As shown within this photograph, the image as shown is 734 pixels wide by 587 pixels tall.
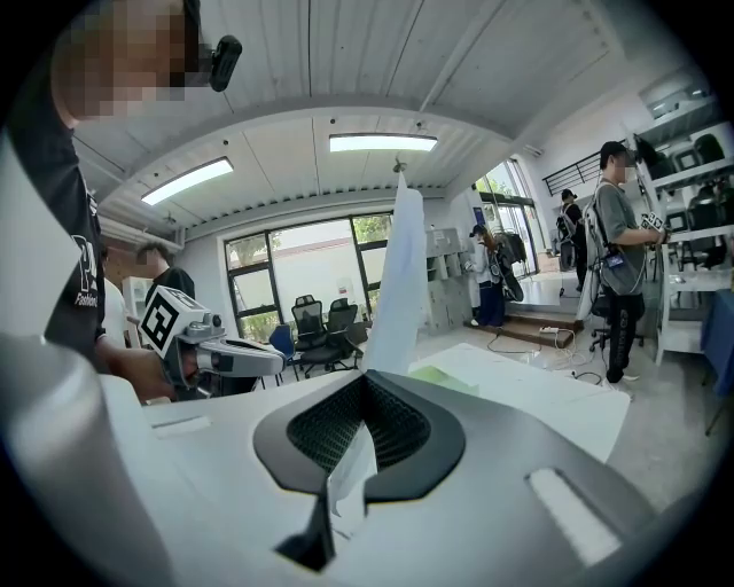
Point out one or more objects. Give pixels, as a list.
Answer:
- sheet (395, 275)

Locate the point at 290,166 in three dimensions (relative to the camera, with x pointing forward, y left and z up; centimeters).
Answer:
(196.1, 104.3, 163.9)

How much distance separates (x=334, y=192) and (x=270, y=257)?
1.737m

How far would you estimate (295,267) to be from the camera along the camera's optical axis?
3171 mm

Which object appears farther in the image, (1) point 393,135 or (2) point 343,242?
(2) point 343,242

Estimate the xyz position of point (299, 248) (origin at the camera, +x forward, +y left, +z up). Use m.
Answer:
(3.202, 1.318, 0.761)

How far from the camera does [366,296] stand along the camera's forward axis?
3.388m

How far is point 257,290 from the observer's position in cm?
303.6

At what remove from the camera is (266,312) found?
3046 millimetres

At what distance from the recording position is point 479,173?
244.9cm

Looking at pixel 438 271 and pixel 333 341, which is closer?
pixel 333 341

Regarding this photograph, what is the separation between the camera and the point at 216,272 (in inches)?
103.16

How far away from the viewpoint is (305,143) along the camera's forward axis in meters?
1.636

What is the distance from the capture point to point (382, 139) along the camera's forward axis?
1.436 meters

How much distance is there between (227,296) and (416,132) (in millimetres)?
4083

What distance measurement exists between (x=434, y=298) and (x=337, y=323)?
1688 mm

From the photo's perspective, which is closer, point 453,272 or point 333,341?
point 333,341

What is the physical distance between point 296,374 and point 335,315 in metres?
1.023
